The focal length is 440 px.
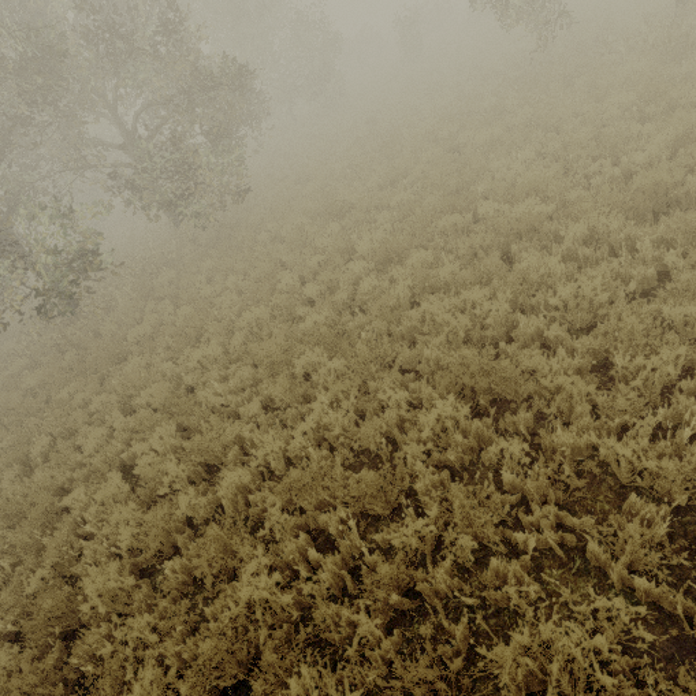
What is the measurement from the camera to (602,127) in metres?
10.1

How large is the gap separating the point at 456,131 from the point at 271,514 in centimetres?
1265

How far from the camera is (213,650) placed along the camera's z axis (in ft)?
12.1

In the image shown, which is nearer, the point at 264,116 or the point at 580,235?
the point at 580,235

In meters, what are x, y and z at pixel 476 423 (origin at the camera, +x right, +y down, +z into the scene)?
(1.41, 0.84, 4.87)

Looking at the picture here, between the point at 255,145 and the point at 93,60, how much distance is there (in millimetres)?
17733

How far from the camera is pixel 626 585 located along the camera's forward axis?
138 inches

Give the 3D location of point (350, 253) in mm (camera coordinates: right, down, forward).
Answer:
(43, -2188, 10375)

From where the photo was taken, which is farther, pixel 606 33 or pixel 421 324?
pixel 606 33

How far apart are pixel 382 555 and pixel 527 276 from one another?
4.16 metres

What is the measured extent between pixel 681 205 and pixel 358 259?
18.6 feet

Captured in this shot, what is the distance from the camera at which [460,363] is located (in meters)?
5.93

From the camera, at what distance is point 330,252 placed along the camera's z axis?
10.2 metres

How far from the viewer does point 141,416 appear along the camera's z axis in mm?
7441

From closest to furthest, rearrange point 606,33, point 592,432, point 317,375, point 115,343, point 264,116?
point 592,432
point 317,375
point 115,343
point 606,33
point 264,116

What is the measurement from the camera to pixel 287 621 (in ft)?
13.7

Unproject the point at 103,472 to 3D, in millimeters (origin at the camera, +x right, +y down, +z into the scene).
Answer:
(-4105, 2089, 7067)

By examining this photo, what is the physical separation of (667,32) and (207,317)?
13.1 m

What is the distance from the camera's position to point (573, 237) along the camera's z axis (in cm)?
701

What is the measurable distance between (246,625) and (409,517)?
1860mm

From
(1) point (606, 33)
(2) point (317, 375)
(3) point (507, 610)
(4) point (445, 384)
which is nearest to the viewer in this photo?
(3) point (507, 610)
